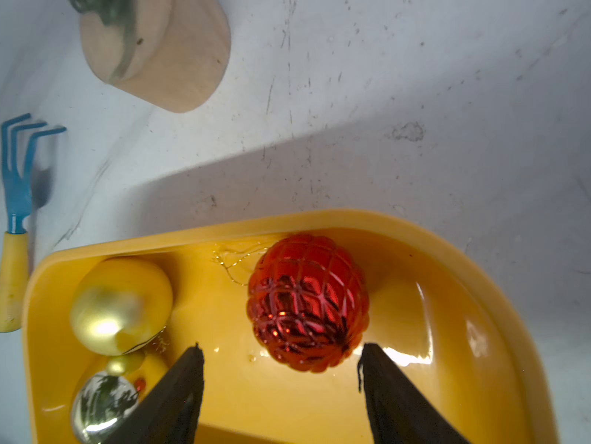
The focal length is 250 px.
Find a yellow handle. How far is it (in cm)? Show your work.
Location: (12, 281)
Opposite edges: (4, 331), (19, 234)
Apparent size = sqrt((19 - 4)**2 + (331 - 234)**2) = 98 px
True size ~ 9.8 cm
Distance = focal length * true size / apparent size = 250 * 9.8 / 98 = 25.0 cm
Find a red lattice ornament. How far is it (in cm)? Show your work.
Location: (307, 301)
Opposite edges: (259, 341), (356, 265)
Apparent size = sqrt((356 - 259)**2 + (341 - 265)**2) = 123 px
True size ~ 5.1 cm
Distance = focal length * true size / apparent size = 250 * 5.1 / 123 = 10.4 cm
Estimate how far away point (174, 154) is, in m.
0.185
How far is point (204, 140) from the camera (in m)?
0.174
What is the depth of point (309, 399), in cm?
15.0
